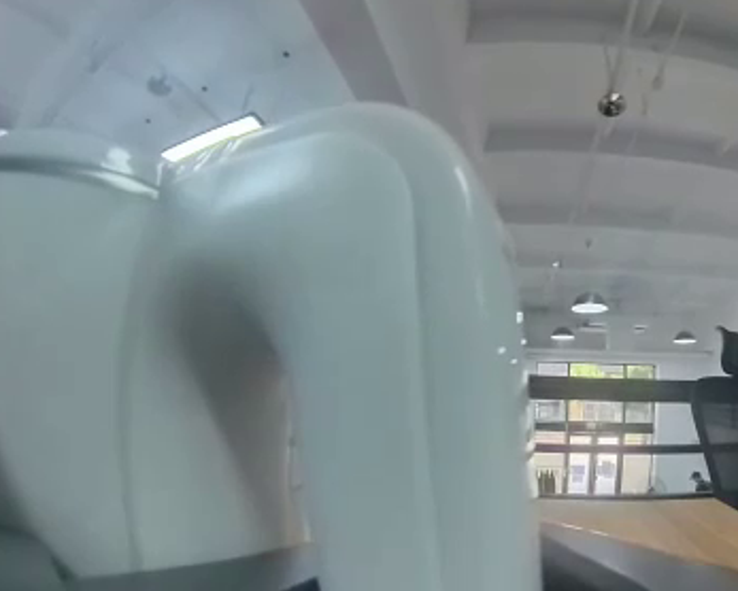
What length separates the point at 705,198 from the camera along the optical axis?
2760mm

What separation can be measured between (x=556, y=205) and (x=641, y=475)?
6036 mm

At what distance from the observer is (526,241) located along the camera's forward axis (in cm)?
496.5

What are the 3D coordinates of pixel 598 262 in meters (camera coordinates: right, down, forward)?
(4.036, -0.762, 4.802)

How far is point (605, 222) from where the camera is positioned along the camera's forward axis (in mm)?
3867

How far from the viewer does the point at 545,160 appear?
11.184 feet

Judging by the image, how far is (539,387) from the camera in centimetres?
90.4

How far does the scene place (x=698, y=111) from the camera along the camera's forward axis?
1928mm

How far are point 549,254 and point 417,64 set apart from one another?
3.92 metres

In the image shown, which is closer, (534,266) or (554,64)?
(554,64)

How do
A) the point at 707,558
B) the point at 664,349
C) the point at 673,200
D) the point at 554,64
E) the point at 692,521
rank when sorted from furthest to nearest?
the point at 664,349 > the point at 673,200 > the point at 554,64 > the point at 692,521 > the point at 707,558

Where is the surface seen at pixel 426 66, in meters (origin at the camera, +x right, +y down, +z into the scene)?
(0.373, -2.074, 2.668)

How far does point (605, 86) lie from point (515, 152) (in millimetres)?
1203

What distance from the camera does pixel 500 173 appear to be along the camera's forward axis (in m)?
3.87

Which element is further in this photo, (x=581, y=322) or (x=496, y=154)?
(x=581, y=322)

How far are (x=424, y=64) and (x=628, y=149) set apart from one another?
2.33 m

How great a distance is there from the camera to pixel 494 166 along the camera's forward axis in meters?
3.79

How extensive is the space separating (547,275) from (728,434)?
568.1cm

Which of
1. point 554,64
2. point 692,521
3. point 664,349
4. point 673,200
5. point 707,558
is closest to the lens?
point 707,558

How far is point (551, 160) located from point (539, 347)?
3936 millimetres

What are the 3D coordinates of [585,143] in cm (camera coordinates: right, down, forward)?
(221.7, -181.1, 289.1)

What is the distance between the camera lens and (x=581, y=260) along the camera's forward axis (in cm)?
494.9

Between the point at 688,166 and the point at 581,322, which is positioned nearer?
the point at 688,166
